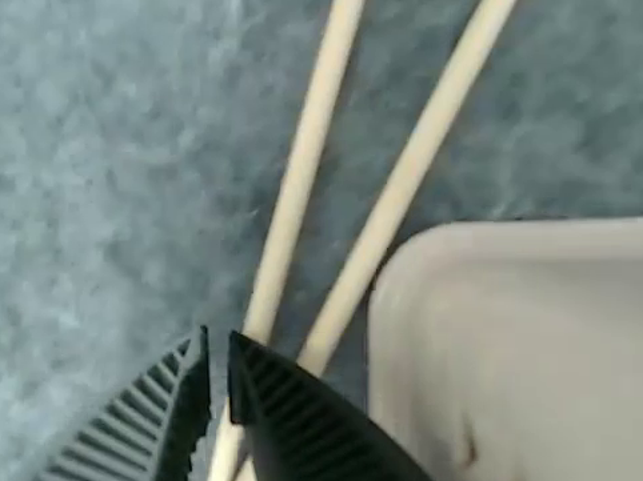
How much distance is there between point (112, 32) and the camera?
0.408 feet

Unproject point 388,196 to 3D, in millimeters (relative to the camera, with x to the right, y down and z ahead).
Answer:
(14, -9, 130)

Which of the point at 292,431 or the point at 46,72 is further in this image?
the point at 46,72

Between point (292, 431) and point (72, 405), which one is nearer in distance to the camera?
point (292, 431)

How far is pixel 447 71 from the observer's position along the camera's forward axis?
0.424 feet

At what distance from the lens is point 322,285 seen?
0.133 m

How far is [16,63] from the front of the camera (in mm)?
123

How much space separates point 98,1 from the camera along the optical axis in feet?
0.405

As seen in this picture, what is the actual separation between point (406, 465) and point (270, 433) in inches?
0.87

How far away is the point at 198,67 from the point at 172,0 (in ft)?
0.046

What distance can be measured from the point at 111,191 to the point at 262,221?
0.033 meters

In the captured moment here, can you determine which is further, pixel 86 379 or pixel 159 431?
pixel 86 379

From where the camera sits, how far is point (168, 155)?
0.128 metres

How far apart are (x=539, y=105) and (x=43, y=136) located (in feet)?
0.344

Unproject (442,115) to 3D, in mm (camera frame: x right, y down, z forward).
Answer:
(25, -26, 129)

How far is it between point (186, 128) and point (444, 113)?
2.14 inches

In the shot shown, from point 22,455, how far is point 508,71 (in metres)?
0.136

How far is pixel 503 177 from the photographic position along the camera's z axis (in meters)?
0.134

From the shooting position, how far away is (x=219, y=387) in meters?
0.133

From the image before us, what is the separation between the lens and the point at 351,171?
0.430 ft

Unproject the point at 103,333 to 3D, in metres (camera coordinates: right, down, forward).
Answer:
(-0.048, 0.021, 0.130)
